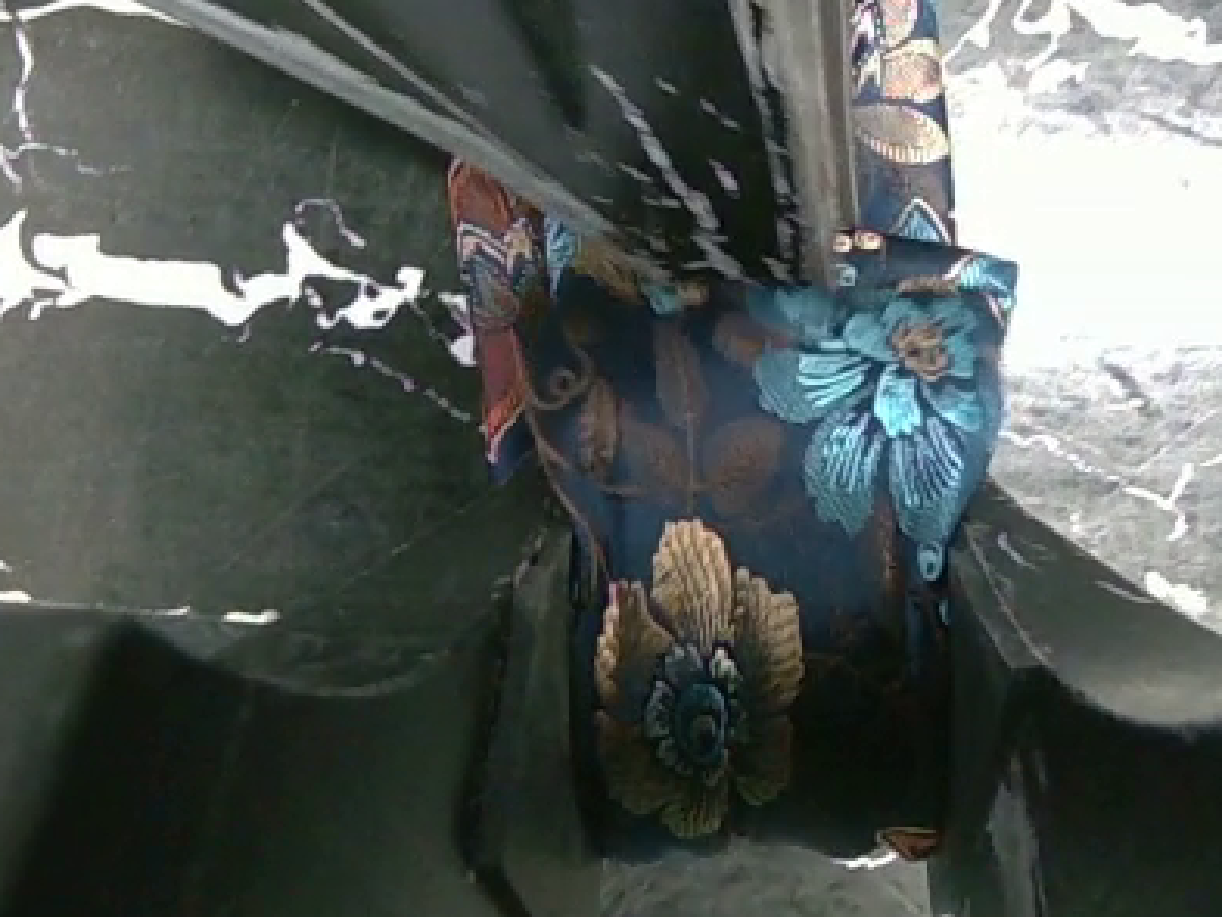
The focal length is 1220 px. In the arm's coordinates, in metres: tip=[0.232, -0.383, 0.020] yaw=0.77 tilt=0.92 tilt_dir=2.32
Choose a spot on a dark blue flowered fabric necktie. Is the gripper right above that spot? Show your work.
Dark blue flowered fabric necktie: at (763, 458)
Going straight down, the gripper lands at: (775, 442)
Gap right in the picture ~ -0.001 m
Gap up in the picture ~ 0.002 m
Picture right, in the arm's axes = (cos(yaw), sin(yaw)) = (cos(0.77), sin(0.77)) = (0.718, 0.696)
Picture up, in the arm's axes = (-sin(yaw), cos(yaw)) = (-0.696, 0.718)
Move = gap right * picture right + gap up * picture up = -0.001 * (0.718, 0.696) + 0.002 * (-0.696, 0.718) = (-0.002, 0.001) m
New position = tip + move = (0.232, -0.383) + (-0.002, 0.001) = (0.230, -0.382) m
Length of the move = sqrt((-0.002)**2 + 0.001**2) = 0.002 m
Lined up (within 0.02 m)? 0.002 < 0.02, so yes
